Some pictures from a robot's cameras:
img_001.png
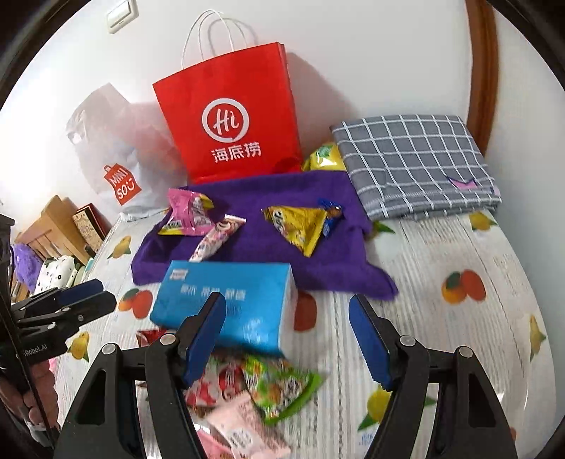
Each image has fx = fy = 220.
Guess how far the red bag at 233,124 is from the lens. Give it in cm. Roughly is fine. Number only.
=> 32
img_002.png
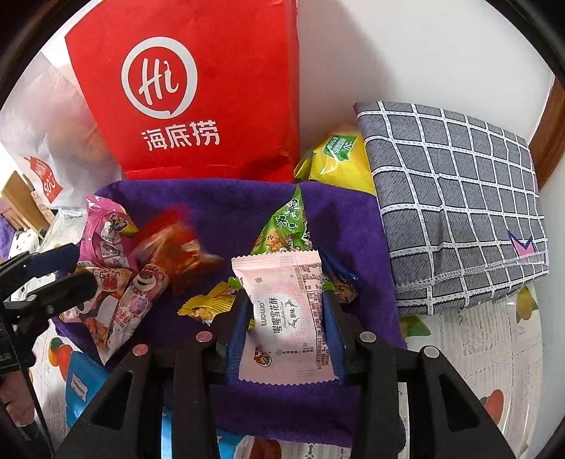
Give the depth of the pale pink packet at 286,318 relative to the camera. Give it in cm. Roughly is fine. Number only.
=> 10
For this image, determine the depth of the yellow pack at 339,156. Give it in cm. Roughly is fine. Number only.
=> 21
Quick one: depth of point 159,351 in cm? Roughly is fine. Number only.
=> 7
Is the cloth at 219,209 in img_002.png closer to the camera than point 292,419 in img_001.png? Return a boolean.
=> false
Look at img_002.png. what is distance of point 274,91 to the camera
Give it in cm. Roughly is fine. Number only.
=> 14
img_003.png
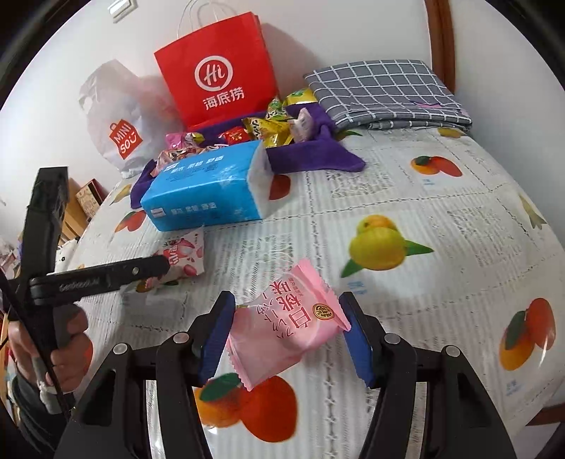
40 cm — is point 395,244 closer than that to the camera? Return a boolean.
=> true
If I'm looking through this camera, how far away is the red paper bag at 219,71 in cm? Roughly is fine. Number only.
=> 33
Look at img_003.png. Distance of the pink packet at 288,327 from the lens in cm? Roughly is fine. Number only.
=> 10
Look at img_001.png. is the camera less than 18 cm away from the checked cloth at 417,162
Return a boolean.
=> false
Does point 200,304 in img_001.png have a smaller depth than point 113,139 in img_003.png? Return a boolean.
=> true
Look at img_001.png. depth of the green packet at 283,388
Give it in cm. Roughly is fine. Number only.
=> 16
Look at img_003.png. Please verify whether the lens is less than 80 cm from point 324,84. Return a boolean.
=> true
